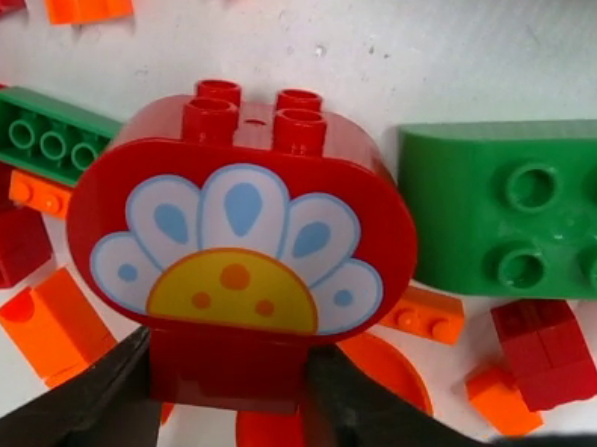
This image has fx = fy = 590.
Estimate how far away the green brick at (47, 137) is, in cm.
13.4
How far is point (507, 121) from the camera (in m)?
0.121
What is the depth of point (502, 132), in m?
0.113
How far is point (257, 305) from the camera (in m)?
0.110
